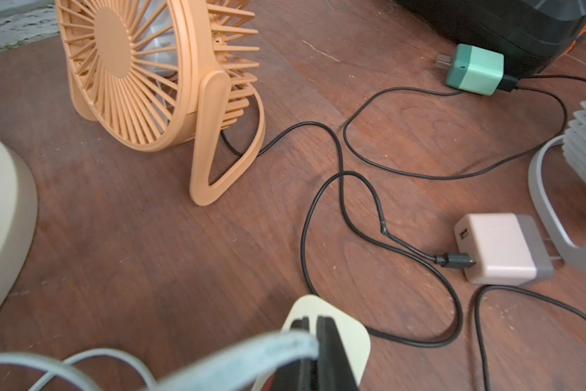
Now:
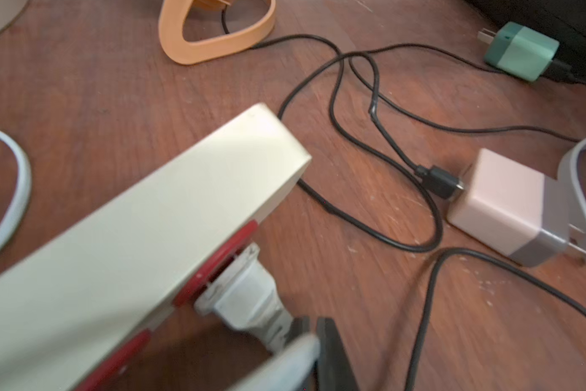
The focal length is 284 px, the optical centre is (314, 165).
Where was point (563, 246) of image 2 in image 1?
[552, 271]
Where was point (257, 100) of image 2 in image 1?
[287, 214]
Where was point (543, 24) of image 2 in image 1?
[487, 39]
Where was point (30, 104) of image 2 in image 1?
[108, 303]
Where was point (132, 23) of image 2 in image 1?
[143, 171]
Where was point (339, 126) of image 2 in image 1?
[361, 213]
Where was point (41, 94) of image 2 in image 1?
[111, 288]
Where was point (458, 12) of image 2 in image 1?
[409, 29]
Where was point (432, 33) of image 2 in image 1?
[396, 68]
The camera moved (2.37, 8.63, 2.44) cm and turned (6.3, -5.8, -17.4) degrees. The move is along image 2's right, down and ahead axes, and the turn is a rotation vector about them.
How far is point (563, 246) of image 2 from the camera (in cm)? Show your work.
In image 1: (552, 271)
Lens distortion: small, but non-square pixels can throw off triangulation
Depth by eye ≈ 12.2 cm
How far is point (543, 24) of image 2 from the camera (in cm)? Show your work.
In image 1: (487, 39)
Lens distortion: small, but non-square pixels can throw off triangulation
Depth by eye ≈ 25.6 cm
